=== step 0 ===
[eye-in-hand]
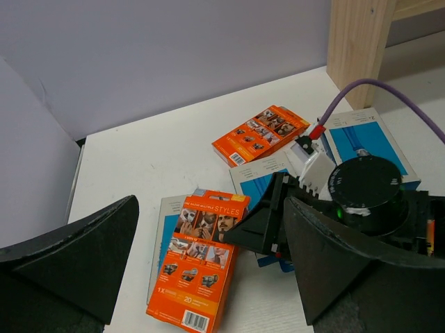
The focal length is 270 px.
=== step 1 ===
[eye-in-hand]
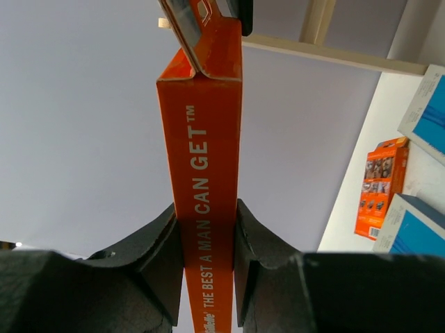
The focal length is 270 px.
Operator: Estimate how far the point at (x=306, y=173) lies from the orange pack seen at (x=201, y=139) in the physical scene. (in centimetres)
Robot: 69.7 centimetres
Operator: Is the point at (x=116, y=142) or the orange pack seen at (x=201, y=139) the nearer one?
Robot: the orange pack seen at (x=201, y=139)
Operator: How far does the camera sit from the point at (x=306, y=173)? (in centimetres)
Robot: 74.4 centimetres
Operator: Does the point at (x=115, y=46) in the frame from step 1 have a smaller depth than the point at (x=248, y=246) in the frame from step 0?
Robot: no
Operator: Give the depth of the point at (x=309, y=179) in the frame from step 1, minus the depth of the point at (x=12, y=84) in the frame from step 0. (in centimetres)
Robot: 16.3 centimetres
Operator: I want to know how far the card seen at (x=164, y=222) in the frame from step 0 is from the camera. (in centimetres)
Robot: 48.1 centimetres
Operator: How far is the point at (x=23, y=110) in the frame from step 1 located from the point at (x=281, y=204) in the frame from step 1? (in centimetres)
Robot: 76.3 centimetres
